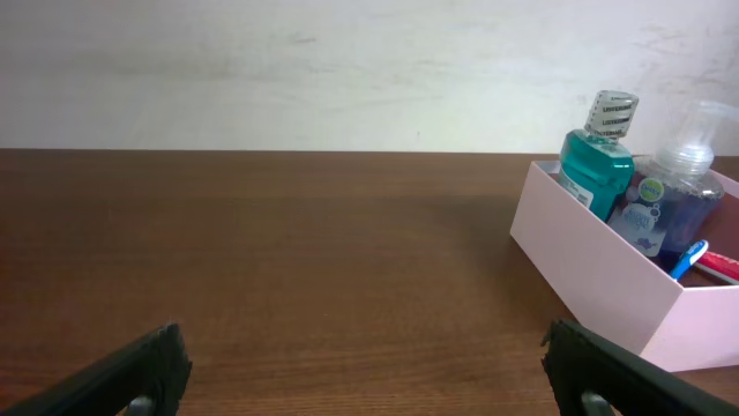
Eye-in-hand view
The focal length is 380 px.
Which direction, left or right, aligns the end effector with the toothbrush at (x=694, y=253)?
Right.
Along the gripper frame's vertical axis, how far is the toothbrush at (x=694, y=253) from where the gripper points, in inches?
Down: 5.0 in.
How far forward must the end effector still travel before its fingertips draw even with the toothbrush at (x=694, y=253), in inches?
9.2 in.
